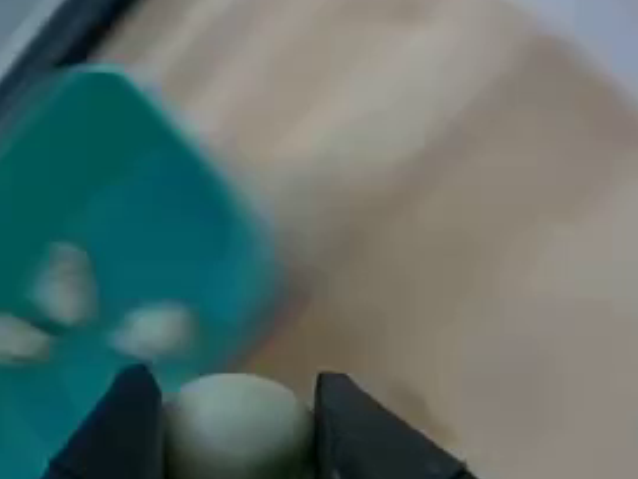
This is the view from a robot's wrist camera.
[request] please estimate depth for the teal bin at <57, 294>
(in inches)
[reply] 11.2 inches.
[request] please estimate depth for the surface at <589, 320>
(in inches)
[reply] 9.8 inches.
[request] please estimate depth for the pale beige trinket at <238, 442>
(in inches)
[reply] 3.8 inches.
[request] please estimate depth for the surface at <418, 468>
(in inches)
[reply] 3.1 inches.
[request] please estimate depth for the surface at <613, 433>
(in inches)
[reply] 9.5 inches.
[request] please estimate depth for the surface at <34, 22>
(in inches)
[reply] 12.3 inches.
